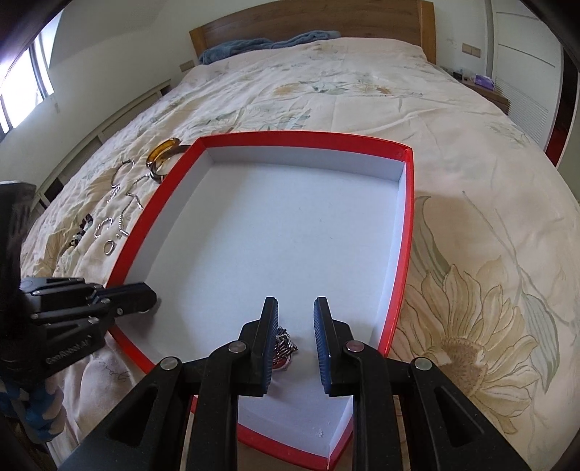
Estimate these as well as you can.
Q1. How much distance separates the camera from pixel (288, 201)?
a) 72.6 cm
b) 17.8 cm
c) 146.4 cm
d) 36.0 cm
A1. b

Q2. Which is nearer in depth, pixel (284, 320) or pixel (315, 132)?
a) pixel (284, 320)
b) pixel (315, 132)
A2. a

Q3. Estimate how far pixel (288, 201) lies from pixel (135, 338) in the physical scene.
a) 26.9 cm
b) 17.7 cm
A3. b

